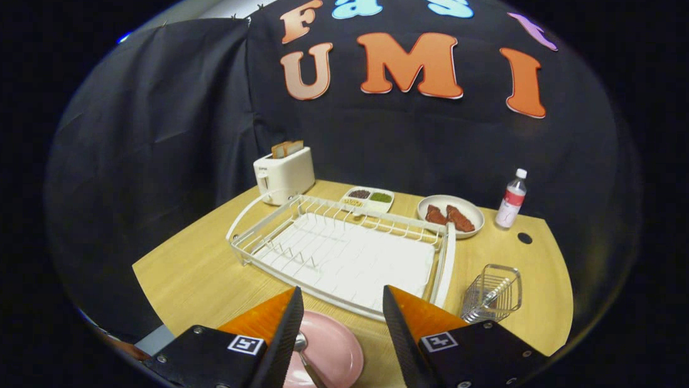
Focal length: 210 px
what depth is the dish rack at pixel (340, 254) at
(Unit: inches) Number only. 15.8
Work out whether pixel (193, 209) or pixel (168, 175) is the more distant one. pixel (193, 209)
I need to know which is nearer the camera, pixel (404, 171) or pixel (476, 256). pixel (476, 256)
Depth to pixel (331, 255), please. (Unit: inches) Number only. 15.8
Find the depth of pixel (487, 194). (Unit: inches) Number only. 23.1
